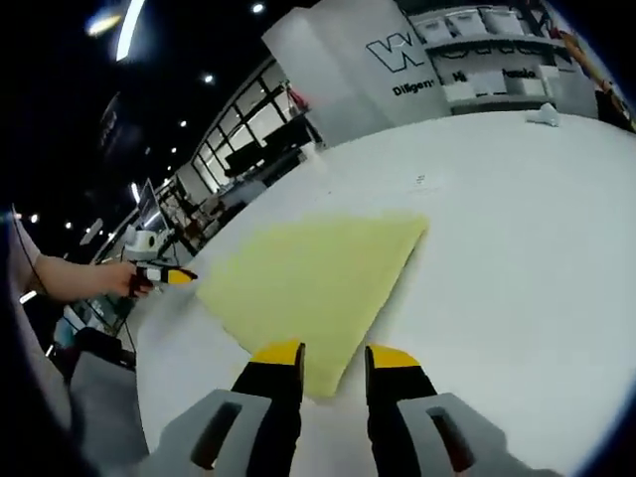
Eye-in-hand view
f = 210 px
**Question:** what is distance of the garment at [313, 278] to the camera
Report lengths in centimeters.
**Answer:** 23.8 cm

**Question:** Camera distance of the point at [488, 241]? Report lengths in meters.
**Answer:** 0.159 m

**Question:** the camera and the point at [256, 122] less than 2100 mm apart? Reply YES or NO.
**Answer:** NO

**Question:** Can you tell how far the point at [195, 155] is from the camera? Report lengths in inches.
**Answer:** 200.3 in

